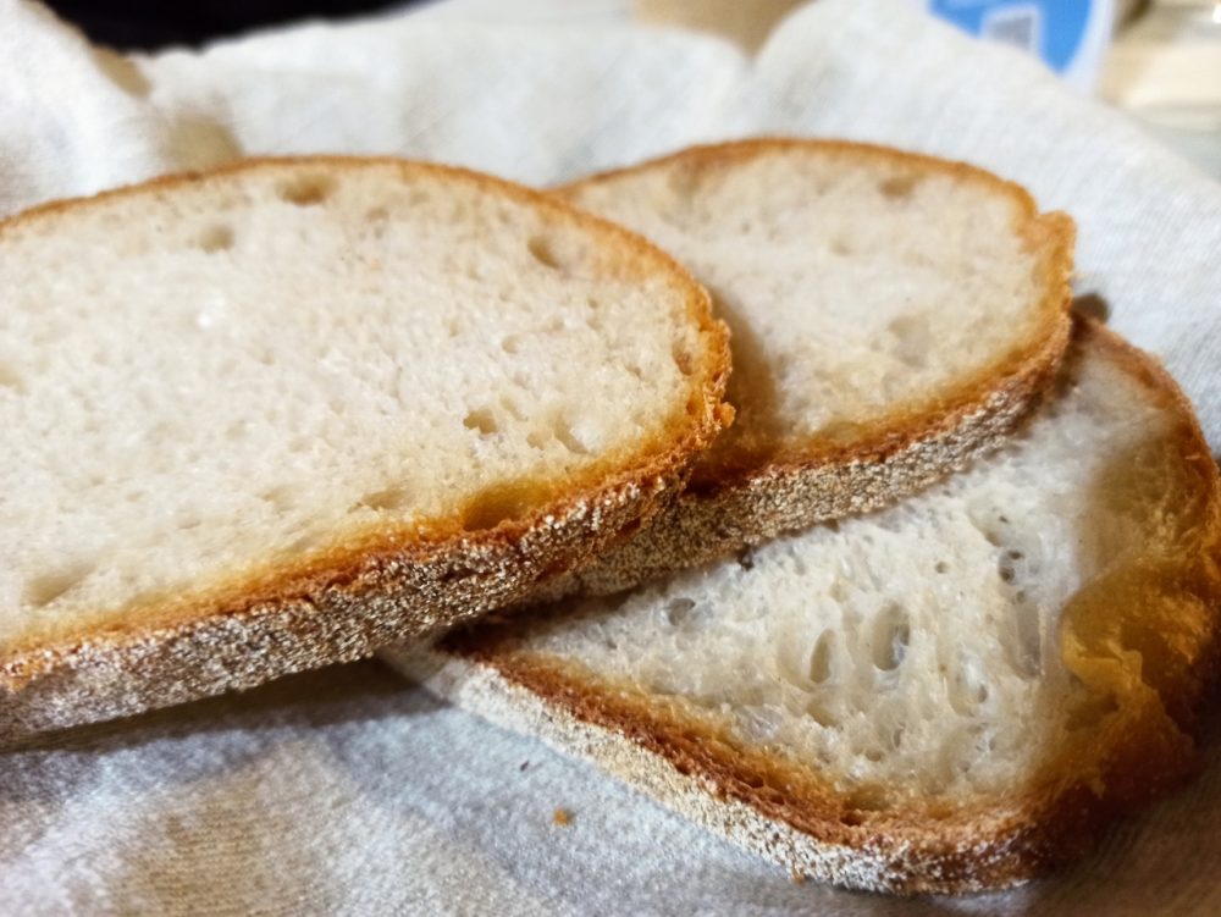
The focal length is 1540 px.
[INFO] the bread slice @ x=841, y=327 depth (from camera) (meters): 0.227
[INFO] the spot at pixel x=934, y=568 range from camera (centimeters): 21.1
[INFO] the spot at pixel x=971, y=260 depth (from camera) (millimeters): 236
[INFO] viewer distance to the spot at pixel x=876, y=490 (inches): 8.4
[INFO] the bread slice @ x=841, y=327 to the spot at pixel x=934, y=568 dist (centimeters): 4.0
